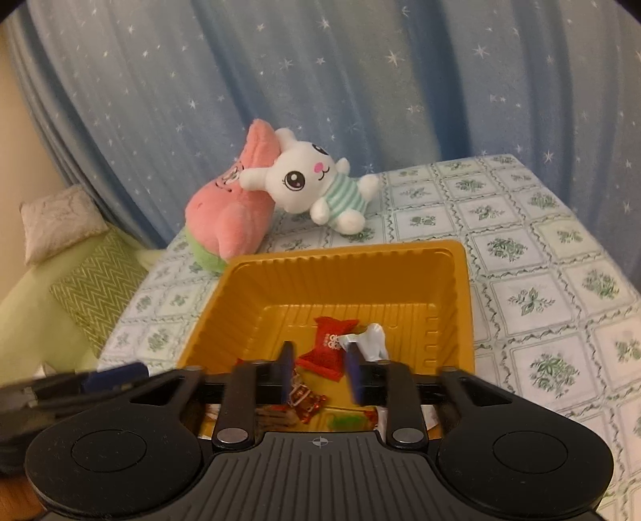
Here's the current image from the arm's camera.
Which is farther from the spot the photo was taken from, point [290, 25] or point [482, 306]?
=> Point [290, 25].
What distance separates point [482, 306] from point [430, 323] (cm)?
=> About 6.0 centimeters.
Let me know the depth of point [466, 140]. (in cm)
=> About 54.5 centimeters.
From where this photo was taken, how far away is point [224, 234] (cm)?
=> About 38.3 centimeters.
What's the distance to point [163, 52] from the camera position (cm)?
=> About 55.2 centimeters.
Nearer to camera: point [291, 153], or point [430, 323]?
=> Point [430, 323].
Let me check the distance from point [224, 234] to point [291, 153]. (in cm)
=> About 14.8 centimeters.
